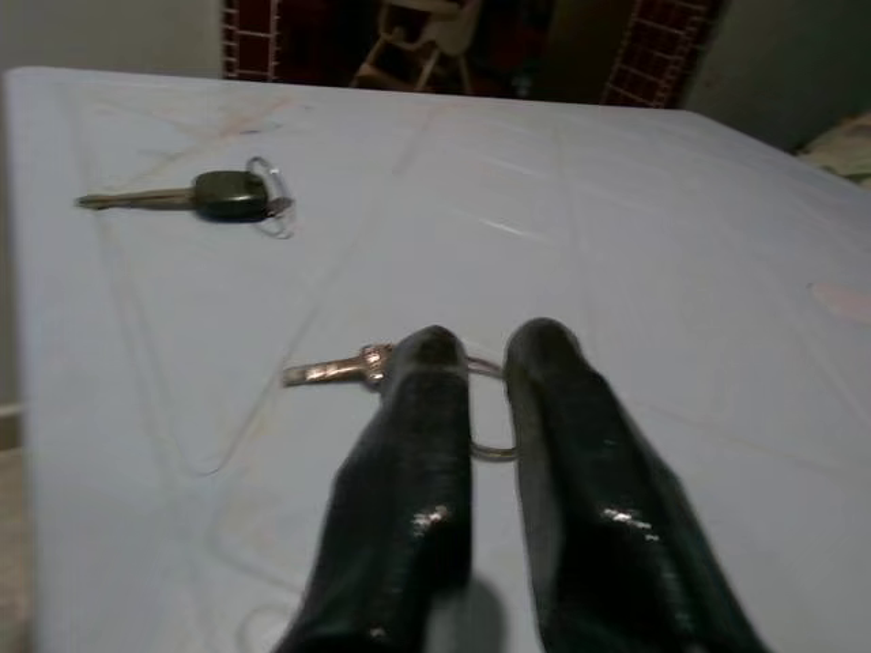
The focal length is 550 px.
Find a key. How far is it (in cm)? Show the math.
Location: (225, 196)
Endpoints: (85, 196), (268, 196)
Span in the image = 268 − 85 = 183 px
Actual span ≈ 7.6 cm
Distance = focal length × actual span / span in the image = 550 × 7.6 / 183 = 22.8 cm
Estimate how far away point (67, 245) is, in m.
0.20
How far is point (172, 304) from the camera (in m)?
0.19
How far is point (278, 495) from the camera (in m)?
0.14
